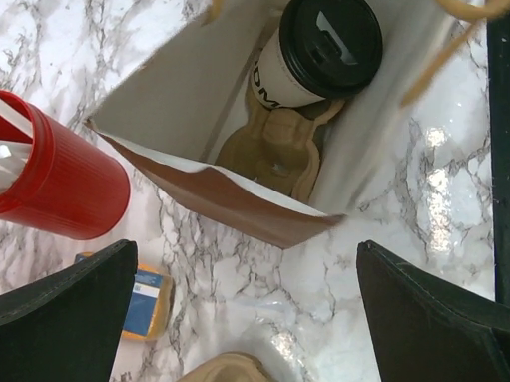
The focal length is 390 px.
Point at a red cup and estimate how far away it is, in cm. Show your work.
Location: (70, 191)
Edge pixels: (25, 225), (52, 118)
Apparent size = √((52 - 25)² + (225 - 118)²) = 110 px
Physical size ≈ 9.9 cm
Distance = focal length · physical size / apparent size = 390 · 9.9 / 110 = 35.1 cm
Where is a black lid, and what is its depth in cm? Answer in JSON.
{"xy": [331, 46], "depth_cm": 29.5}
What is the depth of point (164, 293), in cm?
39.4
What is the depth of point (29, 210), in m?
0.335
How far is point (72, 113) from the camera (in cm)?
49.6
